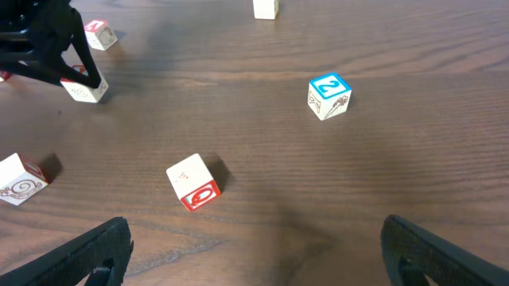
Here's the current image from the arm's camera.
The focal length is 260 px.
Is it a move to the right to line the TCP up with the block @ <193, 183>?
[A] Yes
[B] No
[B]
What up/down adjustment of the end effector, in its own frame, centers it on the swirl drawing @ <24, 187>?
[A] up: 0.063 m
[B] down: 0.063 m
[B]
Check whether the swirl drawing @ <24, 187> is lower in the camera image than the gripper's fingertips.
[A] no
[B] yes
[A]
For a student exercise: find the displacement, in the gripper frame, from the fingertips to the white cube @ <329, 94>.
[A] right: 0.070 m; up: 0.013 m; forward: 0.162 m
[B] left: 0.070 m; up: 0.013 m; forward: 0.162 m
[A]
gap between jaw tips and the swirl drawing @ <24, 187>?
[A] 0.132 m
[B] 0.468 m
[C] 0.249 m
[C]
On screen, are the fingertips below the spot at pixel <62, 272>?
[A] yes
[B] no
[B]
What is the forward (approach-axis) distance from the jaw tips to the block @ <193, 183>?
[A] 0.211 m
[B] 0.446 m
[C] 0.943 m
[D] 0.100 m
[D]
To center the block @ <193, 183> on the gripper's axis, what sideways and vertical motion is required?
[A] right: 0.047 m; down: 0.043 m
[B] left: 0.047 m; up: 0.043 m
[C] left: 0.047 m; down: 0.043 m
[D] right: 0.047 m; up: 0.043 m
[C]
